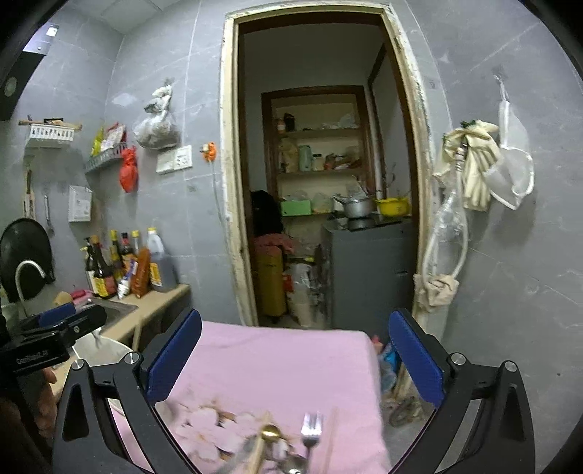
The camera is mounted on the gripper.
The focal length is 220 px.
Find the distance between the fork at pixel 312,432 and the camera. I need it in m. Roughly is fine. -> Approx. 0.24 m.
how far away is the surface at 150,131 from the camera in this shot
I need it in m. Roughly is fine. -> Approx. 0.62 m.
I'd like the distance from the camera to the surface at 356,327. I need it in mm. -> Approx. 1207 mm.
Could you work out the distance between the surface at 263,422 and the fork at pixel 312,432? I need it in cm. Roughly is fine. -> Approx. 8 cm.
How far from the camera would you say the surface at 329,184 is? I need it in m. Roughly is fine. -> Approx. 1.99 m.
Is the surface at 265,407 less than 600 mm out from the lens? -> Yes.
